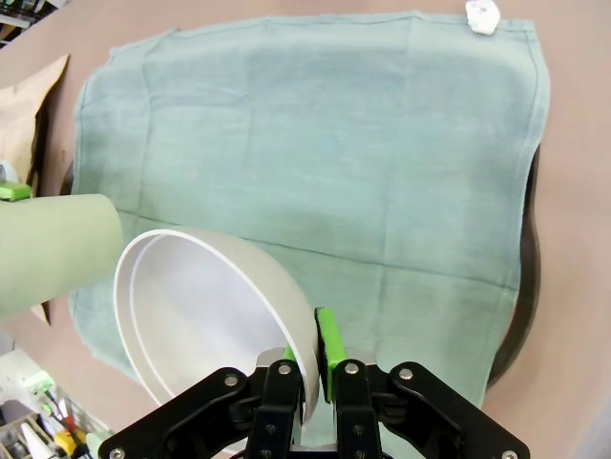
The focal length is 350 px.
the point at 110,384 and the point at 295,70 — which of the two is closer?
the point at 295,70

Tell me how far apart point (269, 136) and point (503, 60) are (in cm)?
16.5

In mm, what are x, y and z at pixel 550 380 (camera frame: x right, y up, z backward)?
(170, -102, -189)

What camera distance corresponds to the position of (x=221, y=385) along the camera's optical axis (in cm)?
10.7

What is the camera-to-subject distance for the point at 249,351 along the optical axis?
0.647 ft

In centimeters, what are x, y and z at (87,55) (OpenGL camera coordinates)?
(-27.2, 22.0, -31.9)

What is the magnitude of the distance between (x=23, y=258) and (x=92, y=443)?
2.260 ft

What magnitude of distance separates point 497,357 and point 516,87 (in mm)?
160

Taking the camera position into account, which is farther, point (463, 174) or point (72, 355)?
point (72, 355)

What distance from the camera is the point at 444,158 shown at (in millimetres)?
199

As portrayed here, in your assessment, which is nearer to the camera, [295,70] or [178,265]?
[178,265]

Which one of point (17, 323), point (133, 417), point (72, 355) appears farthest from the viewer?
point (17, 323)

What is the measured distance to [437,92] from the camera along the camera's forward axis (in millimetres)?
189

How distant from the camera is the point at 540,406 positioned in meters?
0.192

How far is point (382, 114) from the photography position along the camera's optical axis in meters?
0.210

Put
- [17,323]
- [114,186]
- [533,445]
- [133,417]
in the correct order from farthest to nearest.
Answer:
[17,323], [133,417], [114,186], [533,445]

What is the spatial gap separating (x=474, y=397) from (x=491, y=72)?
0.200m

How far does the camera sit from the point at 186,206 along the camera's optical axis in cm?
26.9

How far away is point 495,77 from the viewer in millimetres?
170

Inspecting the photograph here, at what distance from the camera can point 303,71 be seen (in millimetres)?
215

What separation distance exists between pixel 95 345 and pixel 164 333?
188mm

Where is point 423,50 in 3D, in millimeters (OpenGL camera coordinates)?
(68, 112, -181)

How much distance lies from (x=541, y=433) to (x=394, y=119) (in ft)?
0.844
